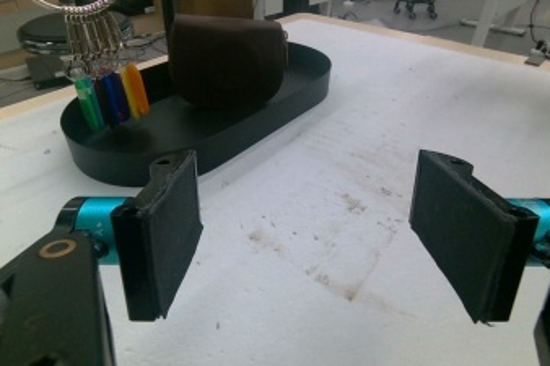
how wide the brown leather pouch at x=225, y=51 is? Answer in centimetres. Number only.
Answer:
10.8
